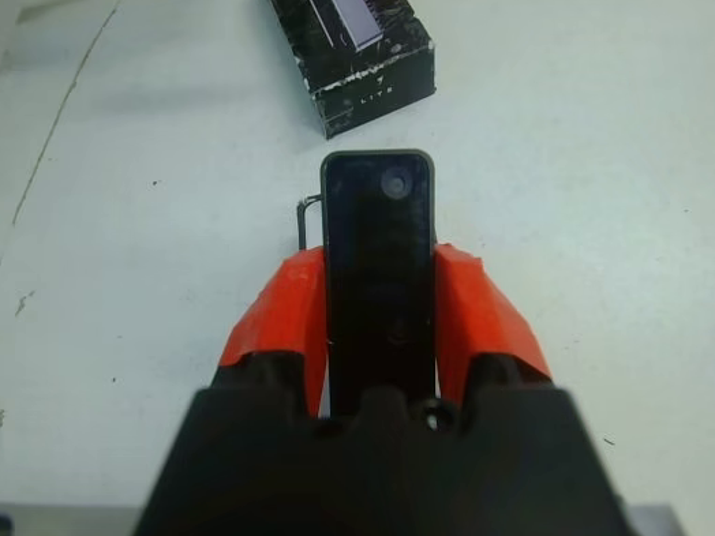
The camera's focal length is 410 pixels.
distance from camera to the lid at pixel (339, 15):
0.181 metres
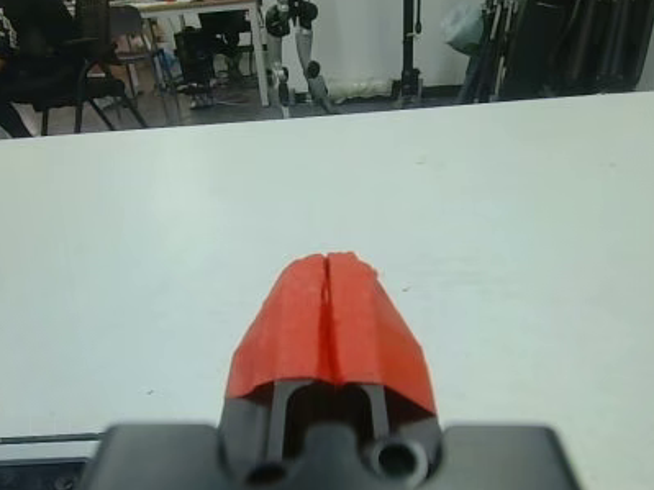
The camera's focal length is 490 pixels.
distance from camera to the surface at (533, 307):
0.265 metres
